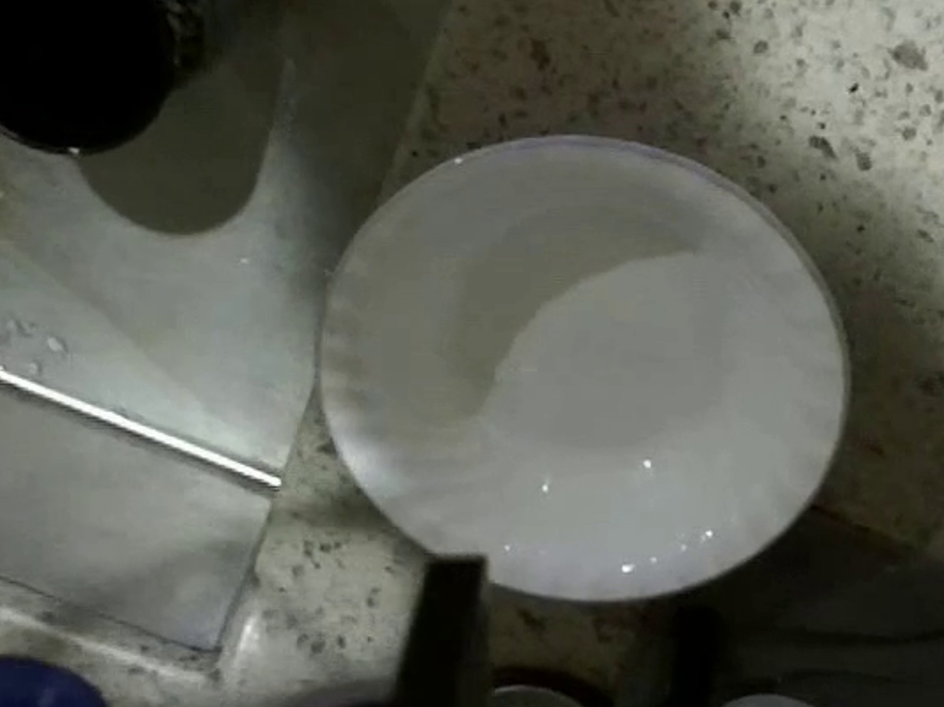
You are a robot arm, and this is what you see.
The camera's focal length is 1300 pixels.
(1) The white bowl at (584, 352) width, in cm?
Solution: Around 17.8 cm.
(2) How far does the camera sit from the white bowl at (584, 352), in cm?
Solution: Around 47.2 cm.
